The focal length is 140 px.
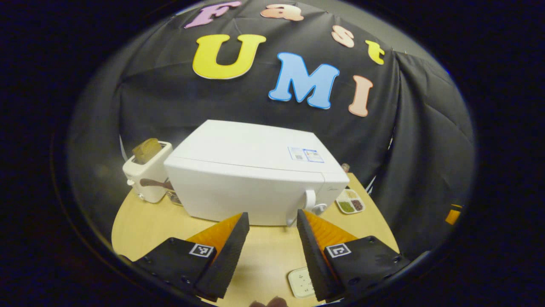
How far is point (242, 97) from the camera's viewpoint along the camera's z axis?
59.7 cm

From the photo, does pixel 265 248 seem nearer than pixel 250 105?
Yes

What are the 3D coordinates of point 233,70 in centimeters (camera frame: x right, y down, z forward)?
(-18.2, -45.9, 50.6)

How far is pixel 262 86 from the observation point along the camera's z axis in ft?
1.929

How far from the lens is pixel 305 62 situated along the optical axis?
539 millimetres

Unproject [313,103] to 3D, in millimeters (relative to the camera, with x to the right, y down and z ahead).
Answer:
(222, -321, 663)

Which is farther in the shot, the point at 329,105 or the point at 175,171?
the point at 329,105

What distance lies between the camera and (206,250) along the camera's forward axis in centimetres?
6.3

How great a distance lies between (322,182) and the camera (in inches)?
10.94

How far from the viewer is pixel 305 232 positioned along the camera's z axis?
101 millimetres

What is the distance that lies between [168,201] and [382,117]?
1339 mm

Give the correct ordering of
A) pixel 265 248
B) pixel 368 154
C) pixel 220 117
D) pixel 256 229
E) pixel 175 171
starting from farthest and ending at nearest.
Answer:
pixel 368 154 > pixel 220 117 > pixel 256 229 > pixel 265 248 > pixel 175 171

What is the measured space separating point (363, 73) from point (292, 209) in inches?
37.21

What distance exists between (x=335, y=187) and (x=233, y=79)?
65.1 cm

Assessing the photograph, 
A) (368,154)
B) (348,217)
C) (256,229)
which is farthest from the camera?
(368,154)

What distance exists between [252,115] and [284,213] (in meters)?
0.536

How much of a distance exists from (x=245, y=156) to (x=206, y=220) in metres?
0.301

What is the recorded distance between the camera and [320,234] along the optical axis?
0.090 m

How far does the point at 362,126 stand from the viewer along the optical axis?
747 mm

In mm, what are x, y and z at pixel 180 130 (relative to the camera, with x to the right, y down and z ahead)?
(-491, -153, 600)

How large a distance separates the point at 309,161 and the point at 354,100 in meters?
0.663

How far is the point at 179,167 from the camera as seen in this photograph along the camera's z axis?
0.746 feet

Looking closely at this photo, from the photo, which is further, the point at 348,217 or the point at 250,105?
the point at 250,105
